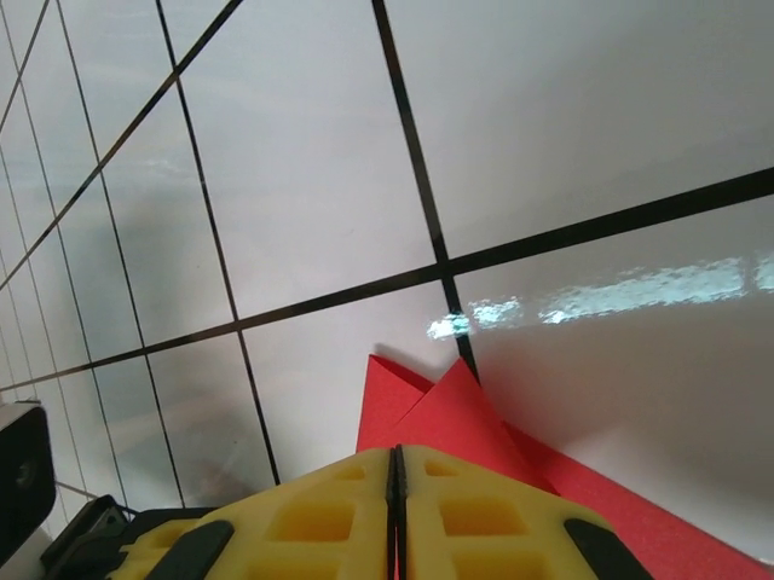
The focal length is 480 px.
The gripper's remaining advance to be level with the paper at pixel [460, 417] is 0.022 meters.
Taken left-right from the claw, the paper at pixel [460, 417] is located 0.016 meters right.
